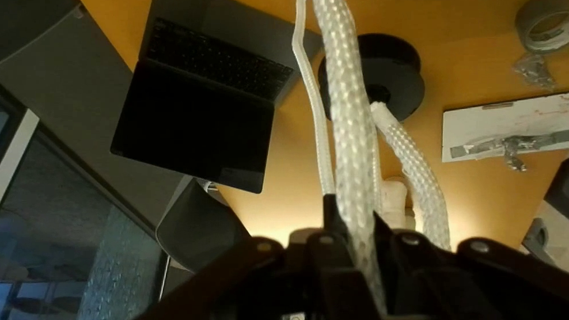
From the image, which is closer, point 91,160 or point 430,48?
point 430,48

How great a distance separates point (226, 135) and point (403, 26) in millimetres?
394

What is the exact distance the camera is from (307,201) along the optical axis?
52.39 inches

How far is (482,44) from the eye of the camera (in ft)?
2.579

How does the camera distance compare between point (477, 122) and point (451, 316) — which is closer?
point (451, 316)

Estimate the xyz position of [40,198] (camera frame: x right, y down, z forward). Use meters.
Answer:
(-1.710, 0.272, 2.887)

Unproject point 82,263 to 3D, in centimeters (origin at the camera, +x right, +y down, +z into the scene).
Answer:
(-157.4, 80.4, 321.5)

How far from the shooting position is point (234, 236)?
5.102 feet

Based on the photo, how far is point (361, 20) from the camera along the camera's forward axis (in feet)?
2.470

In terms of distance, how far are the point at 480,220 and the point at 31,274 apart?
9.230 ft

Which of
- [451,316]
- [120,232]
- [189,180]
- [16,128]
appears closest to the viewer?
[451,316]

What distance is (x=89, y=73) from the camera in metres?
2.342

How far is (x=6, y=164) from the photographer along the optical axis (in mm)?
2515

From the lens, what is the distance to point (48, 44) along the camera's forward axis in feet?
7.184

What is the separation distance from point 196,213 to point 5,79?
182.8cm

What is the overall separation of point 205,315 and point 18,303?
10.698 ft

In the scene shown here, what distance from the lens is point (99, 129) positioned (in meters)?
2.780

